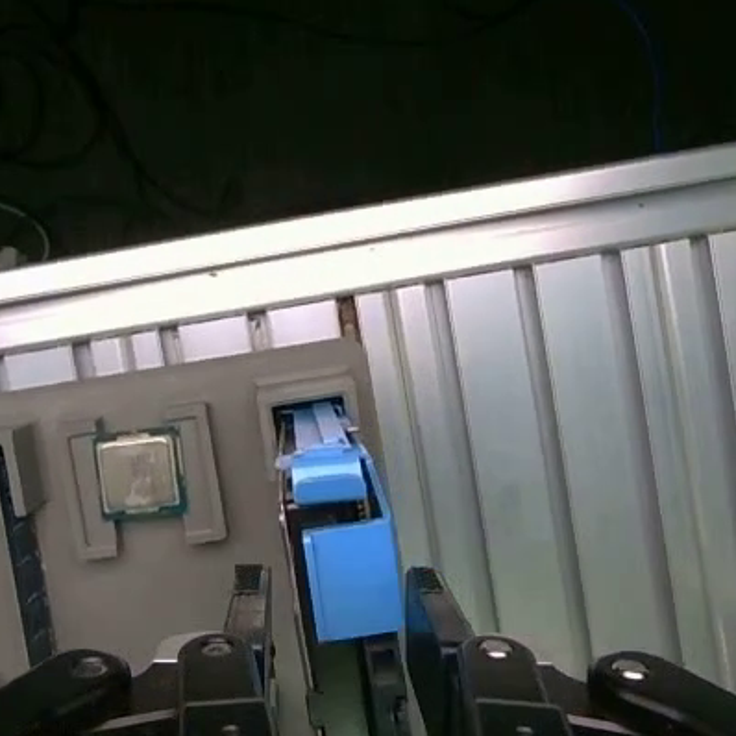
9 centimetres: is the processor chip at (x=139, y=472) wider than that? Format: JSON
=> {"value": false}
